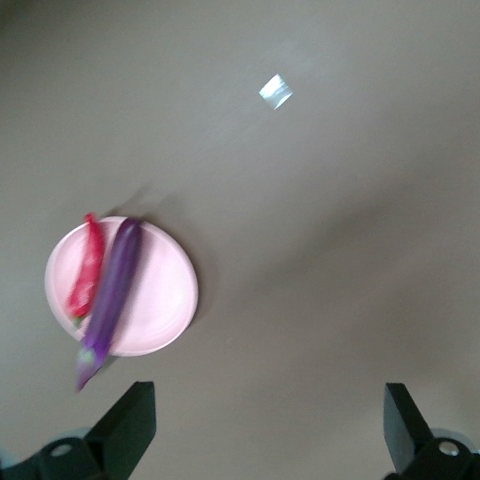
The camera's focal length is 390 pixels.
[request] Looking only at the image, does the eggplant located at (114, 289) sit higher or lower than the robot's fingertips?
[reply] Higher.
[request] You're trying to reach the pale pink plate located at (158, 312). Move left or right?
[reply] Left.
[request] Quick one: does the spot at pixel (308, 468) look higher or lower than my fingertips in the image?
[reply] Lower.
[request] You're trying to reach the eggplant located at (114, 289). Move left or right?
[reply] Left.
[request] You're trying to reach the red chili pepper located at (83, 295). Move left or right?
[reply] Left.
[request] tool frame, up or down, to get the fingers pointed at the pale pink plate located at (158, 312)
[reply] Down.
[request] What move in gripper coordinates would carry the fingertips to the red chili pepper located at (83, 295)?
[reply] 274 mm to the left, then 37 mm down, then 347 mm forward.
